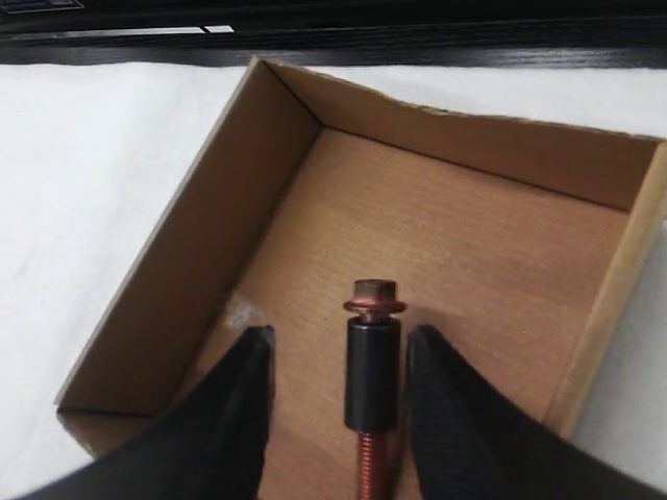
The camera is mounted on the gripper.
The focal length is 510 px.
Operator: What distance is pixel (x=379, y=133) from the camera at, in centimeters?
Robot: 21.7 centimeters
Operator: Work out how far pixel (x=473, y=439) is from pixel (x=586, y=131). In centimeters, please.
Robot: 10.5 centimeters
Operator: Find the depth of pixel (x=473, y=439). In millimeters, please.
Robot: 74 millimeters
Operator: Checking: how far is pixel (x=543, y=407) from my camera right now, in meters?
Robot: 0.166 meters
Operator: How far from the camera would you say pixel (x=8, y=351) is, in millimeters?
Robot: 281 millimeters
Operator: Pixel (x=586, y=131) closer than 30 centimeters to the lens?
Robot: Yes
